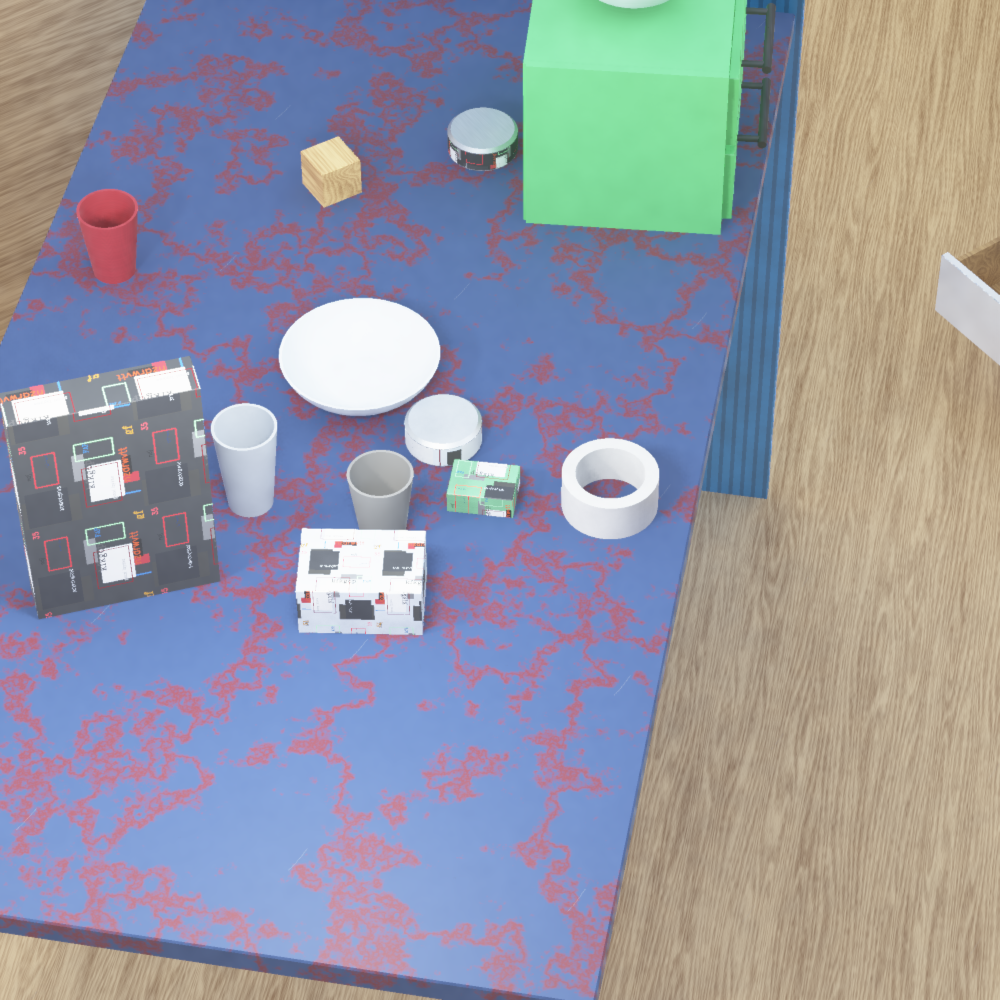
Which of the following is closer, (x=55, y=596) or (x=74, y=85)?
(x=55, y=596)

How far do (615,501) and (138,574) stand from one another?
51.2 centimetres

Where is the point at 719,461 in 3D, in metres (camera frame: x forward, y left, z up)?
(4.742, -0.319, 0.056)

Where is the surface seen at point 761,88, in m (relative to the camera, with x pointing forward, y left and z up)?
(3.938, -0.315, 0.496)

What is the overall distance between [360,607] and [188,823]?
302 mm

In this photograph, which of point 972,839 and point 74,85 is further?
point 74,85

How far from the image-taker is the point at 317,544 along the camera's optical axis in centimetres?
342.3

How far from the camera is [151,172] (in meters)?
3.936

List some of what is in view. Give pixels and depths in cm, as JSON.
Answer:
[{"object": "block", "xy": [331, 171], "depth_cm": 385.6}, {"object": "bowl", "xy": [359, 356], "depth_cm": 370.7}]

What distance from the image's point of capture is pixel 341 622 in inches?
134.32

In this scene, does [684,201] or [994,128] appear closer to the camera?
[684,201]

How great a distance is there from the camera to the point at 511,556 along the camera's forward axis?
3499 mm

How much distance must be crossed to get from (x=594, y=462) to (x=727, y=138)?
459 mm

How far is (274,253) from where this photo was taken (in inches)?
150.94

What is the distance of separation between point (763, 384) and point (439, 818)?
4.938 ft

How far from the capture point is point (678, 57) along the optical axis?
12.159ft

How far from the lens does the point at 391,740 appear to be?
332.5 cm

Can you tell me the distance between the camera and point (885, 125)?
5360 millimetres
